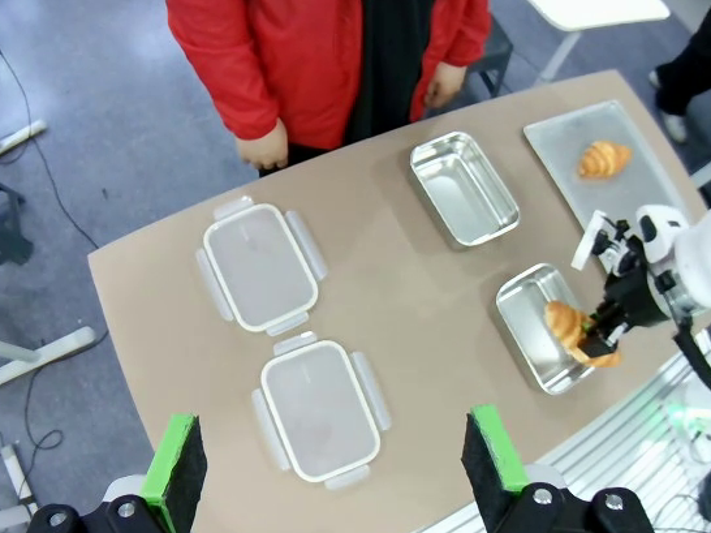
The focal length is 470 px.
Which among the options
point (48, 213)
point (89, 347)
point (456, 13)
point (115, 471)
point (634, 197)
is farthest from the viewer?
point (48, 213)

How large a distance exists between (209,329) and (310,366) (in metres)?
0.161

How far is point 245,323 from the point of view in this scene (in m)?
0.673

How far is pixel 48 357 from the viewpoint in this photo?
1.403m

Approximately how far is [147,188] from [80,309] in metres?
0.524

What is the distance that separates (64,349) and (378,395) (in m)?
1.302

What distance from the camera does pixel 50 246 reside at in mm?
1565

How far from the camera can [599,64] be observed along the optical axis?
2179 mm

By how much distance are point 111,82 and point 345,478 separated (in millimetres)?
1939

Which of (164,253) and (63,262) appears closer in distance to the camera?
(164,253)

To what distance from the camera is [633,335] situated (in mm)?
750

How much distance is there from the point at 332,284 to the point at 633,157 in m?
0.706

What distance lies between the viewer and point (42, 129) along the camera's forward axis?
167.8 cm

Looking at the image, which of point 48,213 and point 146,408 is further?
point 48,213

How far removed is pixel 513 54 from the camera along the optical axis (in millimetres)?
2094

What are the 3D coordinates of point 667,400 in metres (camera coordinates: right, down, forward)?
(0.695, 0.285, 0.857)

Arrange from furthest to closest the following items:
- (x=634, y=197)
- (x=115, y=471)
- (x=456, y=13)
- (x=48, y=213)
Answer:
1. (x=48, y=213)
2. (x=115, y=471)
3. (x=634, y=197)
4. (x=456, y=13)

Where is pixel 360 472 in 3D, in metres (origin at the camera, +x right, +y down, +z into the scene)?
(0.008, 0.293, 0.632)

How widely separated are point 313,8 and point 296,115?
0.234m

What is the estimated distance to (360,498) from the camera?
2.033 ft

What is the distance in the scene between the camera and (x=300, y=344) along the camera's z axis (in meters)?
0.679

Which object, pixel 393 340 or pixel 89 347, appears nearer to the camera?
pixel 393 340

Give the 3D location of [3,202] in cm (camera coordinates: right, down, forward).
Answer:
(-145.6, -28.8, 156.6)
